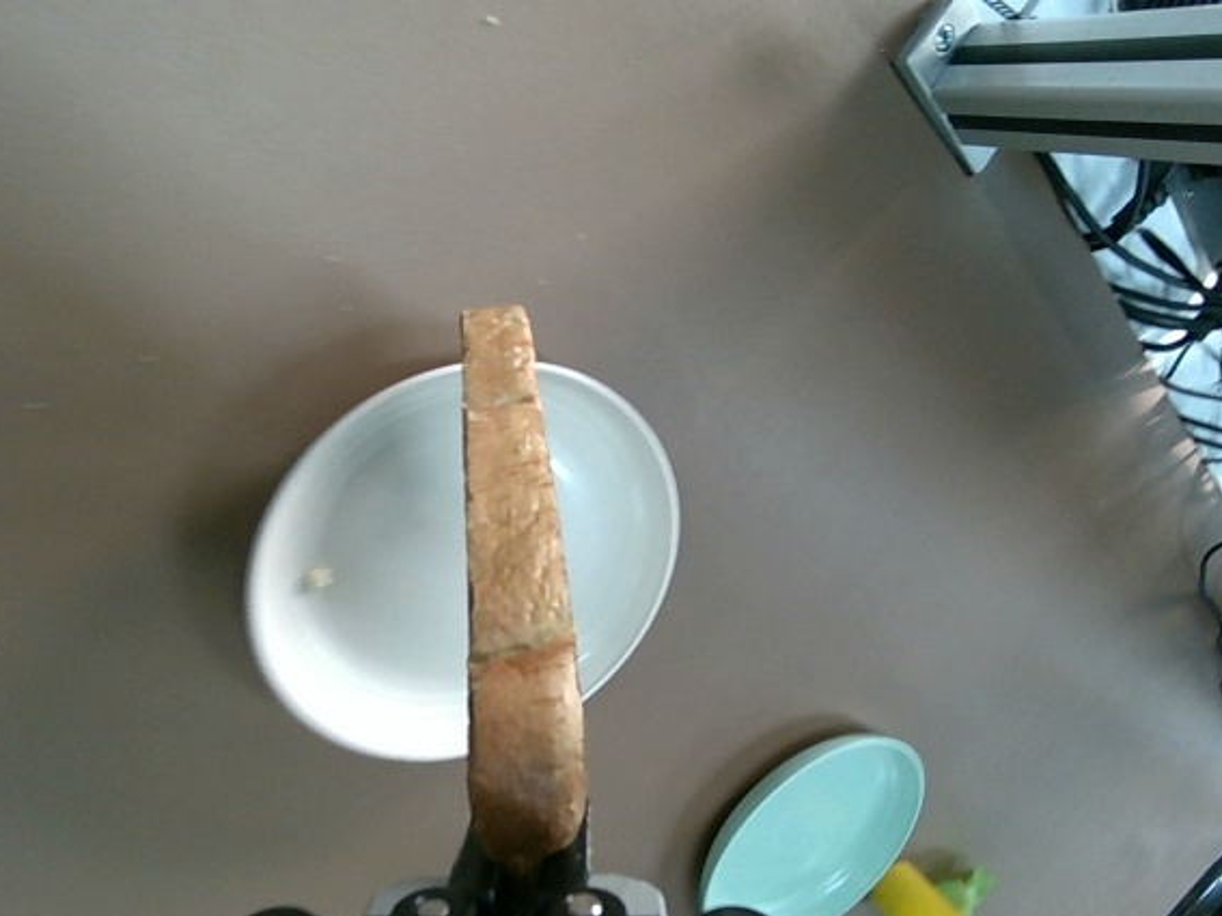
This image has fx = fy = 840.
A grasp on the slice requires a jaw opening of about 17 mm.
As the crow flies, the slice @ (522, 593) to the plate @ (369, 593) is 249 mm.
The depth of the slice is 143 mm.
